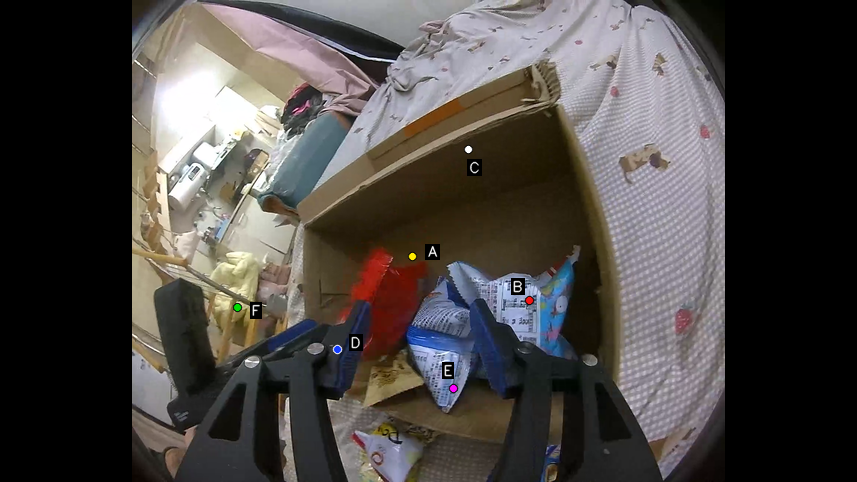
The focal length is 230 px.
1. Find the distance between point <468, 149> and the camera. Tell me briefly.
The camera is 0.139 metres from point <468, 149>.
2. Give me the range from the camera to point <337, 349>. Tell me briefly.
Point <337, 349> sits about 0.081 metres away.
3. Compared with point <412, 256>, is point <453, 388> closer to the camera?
yes
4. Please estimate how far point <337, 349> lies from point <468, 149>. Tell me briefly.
It's about 0.137 metres.
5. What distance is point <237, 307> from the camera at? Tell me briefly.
About 1.445 metres.
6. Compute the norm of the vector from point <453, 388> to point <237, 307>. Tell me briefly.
Approximately 2.095 metres.
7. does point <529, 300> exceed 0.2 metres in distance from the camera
no
